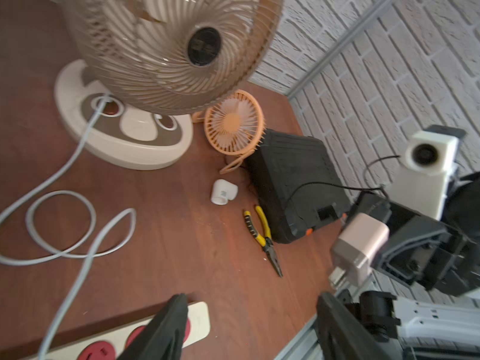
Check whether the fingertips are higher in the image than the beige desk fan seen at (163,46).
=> No.
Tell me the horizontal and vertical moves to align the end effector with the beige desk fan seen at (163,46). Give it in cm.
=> 9.6 cm left; 11.4 cm up.
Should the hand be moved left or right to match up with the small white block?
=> Left.
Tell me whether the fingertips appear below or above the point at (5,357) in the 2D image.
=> Above.
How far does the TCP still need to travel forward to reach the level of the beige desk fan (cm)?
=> 18.9 cm.
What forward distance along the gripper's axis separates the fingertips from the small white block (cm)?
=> 29.4 cm.
